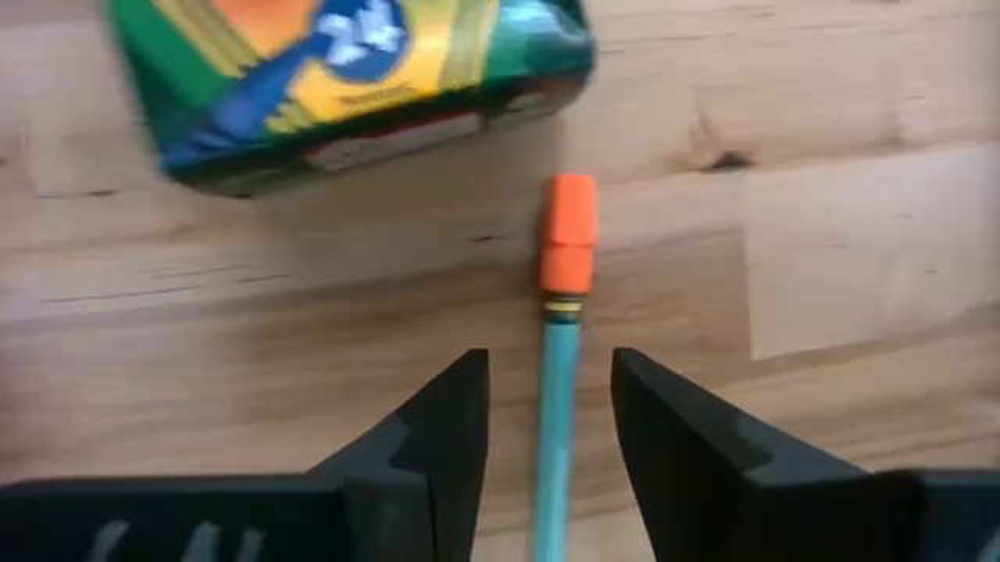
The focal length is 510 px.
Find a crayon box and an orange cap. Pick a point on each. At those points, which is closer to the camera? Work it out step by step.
Crayon box: at (360, 69), depth ≈ 8.1 cm
Orange cap: at (564, 234), depth ≈ 11.0 cm
Comparison: 8.1 < 11.0
Closer: crayon box
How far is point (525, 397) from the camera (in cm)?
11.6
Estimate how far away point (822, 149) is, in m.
0.116
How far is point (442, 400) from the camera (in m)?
0.077
